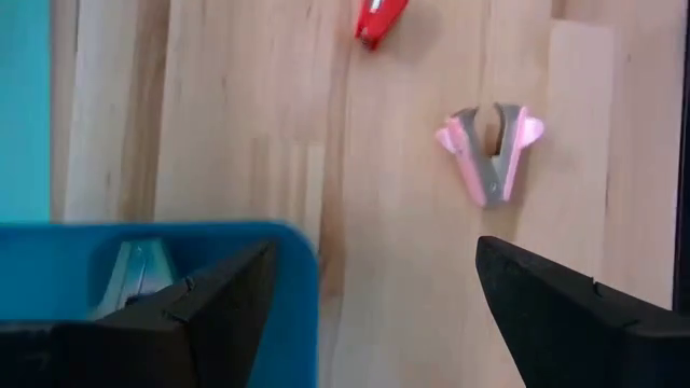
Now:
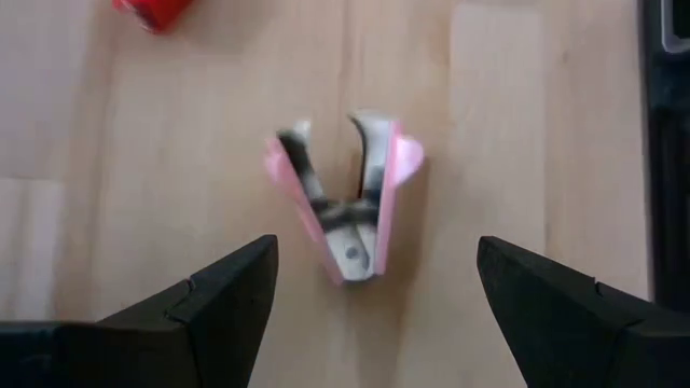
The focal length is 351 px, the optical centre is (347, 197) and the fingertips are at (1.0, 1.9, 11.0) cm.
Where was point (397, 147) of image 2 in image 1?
[525, 124]
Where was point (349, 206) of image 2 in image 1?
[488, 159]
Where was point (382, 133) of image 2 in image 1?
[515, 115]
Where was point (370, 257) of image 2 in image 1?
[501, 190]
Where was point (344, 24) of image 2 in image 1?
[481, 43]
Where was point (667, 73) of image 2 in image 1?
out of view
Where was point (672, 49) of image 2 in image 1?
out of view
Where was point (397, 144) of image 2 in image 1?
[525, 122]
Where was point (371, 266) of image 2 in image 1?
[501, 196]
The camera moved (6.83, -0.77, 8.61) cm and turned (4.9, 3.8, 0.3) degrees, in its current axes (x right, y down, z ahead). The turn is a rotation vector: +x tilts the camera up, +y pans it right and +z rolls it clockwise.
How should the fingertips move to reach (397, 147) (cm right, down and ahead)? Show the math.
Same point in image 1: (525, 124)
Lens distortion: small
Without the rotation = (525, 124) rotated by (-4.9, -3.8, -0.3) degrees = (494, 156)
Shift in x = 494 - 397 = 97 px
Pixels from centre = 494 - 347 = 147 px
Depth = (focal length × move right - pixels from centre × move ahead) / shift = (351 × 6.83 - 147 × 8.61) / 97 = (2397.33 - 1265.67) / 97 = 1131.66 / 97 = 11.7 cm
Right of the camera = (x - centre x) × depth / focal length = (397 - 347) × 11.7 / 351 = 1.7 cm
Down from the camera = (y - centre y) × depth / focal length = (147 - 197) × 11.7 / 351 = -1.7 cm
From the fingertips = (right, down, depth) - fingertips = (1.7, -1.7, 11.7) - (1.0, 1.9, 11.0) = (0.7, -3.6, 0.7) cm
If I closed now, would that point be between the fingertips? no
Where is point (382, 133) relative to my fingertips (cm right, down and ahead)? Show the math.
Same point in image 1: (515, 115)
Lens distortion: small
Without the rotation = (515, 115) rotated by (-4.9, -3.8, -0.3) degrees = (485, 147)
Shift in x = 485 - 382 = 103 px
Pixels from centre = 485 - 347 = 138 px
Depth = (focal length × move right - pixels from centre × move ahead) / shift = (351 × 6.83 - 138 × 8.61) / 103 = (2397.33 - 1188.18) / 103 = 1209.15 / 103 = 11.7 cm
Right of the camera = (x - centre x) × depth / focal length = (382 - 347) × 11.7 / 351 = 1.2 cm
Down from the camera = (y - centre y) × depth / focal length = (133 - 197) × 11.7 / 351 = -2.1 cm
From the fingertips = (right, down, depth) - fingertips = (1.2, -2.1, 11.7) - (1.0, 1.9, 11.0) = (0.2, -4.0, 0.7) cm
If I closed now, would that point be between the fingertips? no
